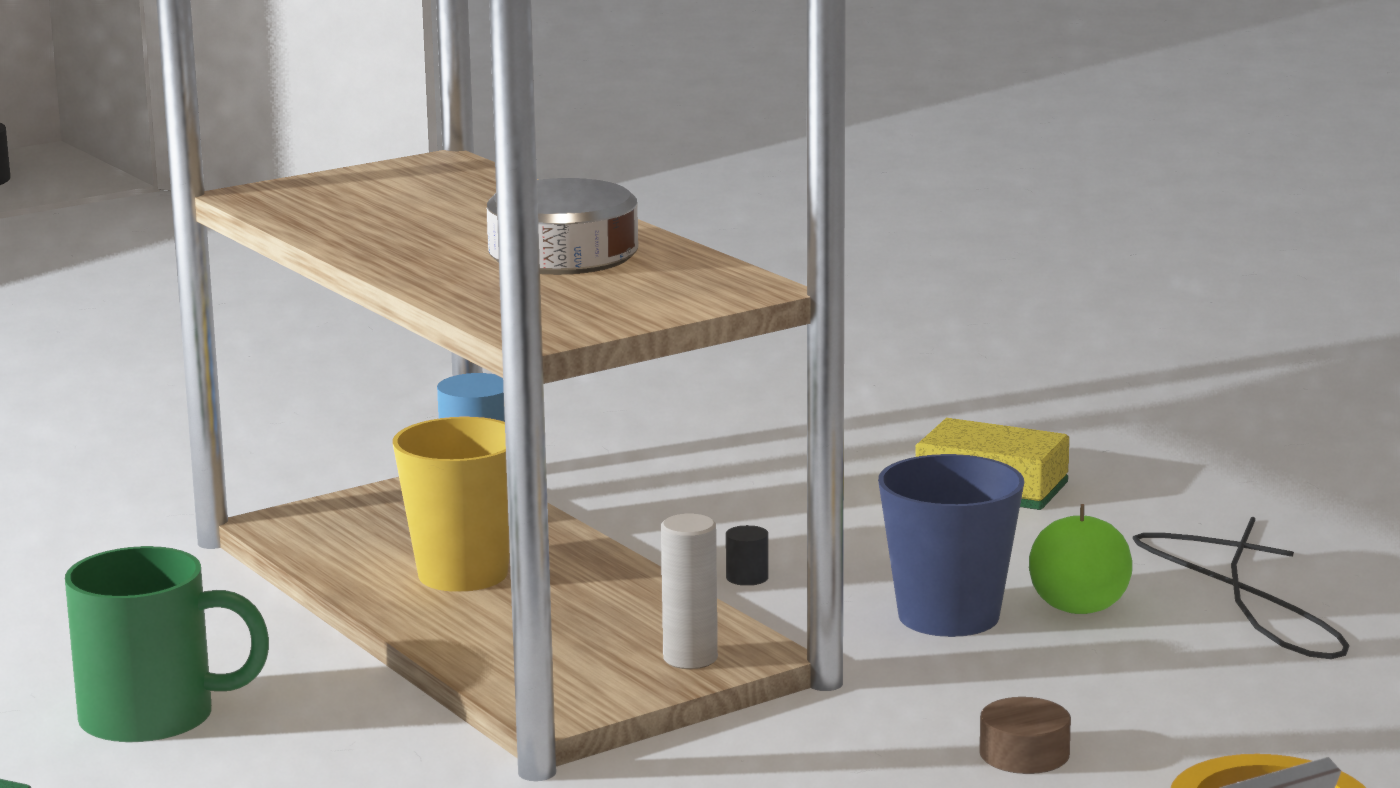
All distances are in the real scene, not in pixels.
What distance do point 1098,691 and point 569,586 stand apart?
32.8 cm

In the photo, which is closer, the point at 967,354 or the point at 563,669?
the point at 563,669

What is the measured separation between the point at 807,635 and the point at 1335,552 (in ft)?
1.271

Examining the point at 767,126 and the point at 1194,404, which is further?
the point at 767,126

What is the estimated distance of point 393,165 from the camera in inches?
71.98

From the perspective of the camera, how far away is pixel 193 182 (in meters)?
1.758

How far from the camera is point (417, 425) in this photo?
5.729 feet

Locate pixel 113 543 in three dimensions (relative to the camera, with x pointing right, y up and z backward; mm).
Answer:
(-377, -96, -1847)

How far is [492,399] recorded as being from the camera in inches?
70.63

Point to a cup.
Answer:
[456,500]

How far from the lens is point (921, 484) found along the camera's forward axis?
1.729 metres

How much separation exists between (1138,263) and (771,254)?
1.014ft

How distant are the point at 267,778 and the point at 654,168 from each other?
127.8 centimetres

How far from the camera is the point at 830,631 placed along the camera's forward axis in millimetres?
1611

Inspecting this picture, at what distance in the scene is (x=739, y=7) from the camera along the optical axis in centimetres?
343.0

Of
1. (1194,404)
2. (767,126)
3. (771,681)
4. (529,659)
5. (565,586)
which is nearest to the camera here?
(529,659)

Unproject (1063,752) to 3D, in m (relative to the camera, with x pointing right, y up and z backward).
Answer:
(0.193, -0.191, -1.528)

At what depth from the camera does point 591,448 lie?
2.002m

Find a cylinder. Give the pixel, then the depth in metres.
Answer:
(747, 555), 1.761 metres
